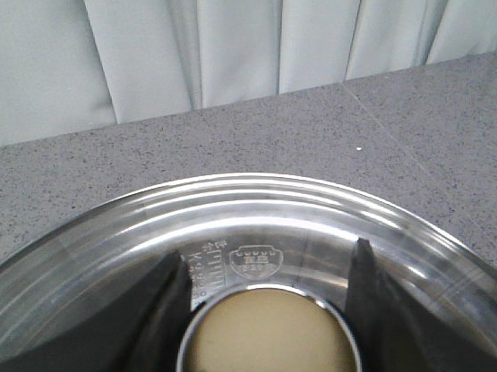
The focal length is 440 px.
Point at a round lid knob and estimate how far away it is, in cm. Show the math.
Position in the image: (270, 353)
Edges: (178, 354), (360, 354)
Apparent size = 360 - 178 = 182 px
Real size: about 3.9 cm
Depth = focal length * real size / apparent size = 440 * 3.9 / 182 = 9.4 cm
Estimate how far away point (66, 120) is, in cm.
45.0
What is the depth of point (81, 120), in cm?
45.6
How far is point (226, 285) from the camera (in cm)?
20.1
